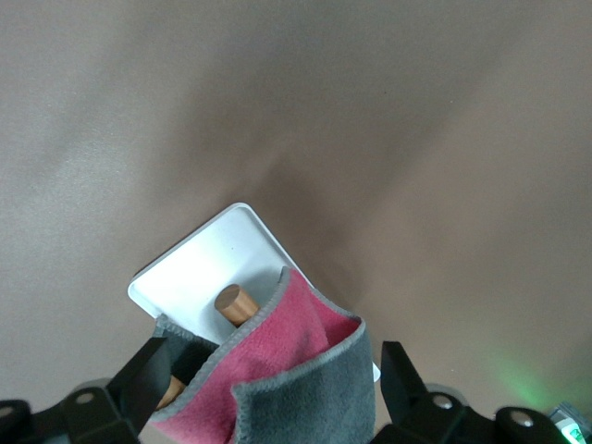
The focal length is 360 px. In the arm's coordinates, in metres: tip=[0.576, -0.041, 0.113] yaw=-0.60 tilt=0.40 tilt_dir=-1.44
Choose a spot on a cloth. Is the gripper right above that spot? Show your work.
Cloth: pixel (277, 370)
Where the gripper would land: (275, 359)
Error right in the image ≈ 0.001 m
Error up in the image ≈ -0.005 m
Image right, in the arm's axes = (cos(yaw), sin(yaw)) = (cos(-0.60), sin(-0.60)) = (0.825, -0.565)
Image up, in the arm's axes = (-sin(yaw), cos(yaw)) = (0.565, 0.825)
Move = error right * image right + error up * image up = 0.001 * (0.825, -0.565) + (-0.005) * (0.565, 0.825) = (-0.002, -0.005) m
Target = tip + move = (0.576, -0.041) + (-0.002, -0.005) = (0.574, -0.046) m
Length of the move = sqrt((-0.002)^2 + (-0.005)^2) = 0.005 m
Lined up (within 0.02 m)? 0.005 < 0.02, so yes
